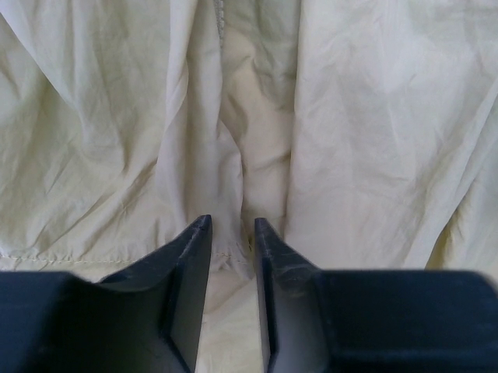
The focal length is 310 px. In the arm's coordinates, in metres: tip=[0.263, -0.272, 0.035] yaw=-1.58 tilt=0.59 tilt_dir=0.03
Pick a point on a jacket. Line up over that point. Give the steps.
Jacket: pixel (350, 140)
Where the gripper would land: (232, 217)
Offset right in the picture ~ 0.053 m
Offset up in the picture ~ 0.040 m
Picture right, in the arm's axes = (cos(yaw), sin(yaw)) = (cos(-1.58), sin(-1.58)) = (-0.009, -1.000)
Picture up, in the arm's axes = (-sin(yaw), cos(yaw)) = (1.000, -0.009)
Move = offset right * picture right + offset up * picture up = 0.053 * (-0.009, -1.000) + 0.040 * (1.000, -0.009) = (0.040, -0.053) m
Target = tip + move = (0.263, -0.272) + (0.040, -0.053) = (0.303, -0.325) m
Length of the move = sqrt(0.040**2 + (-0.053)**2) = 0.066 m
Lined up before the move (within 0.02 m)? 0.066 >= 0.02, so no
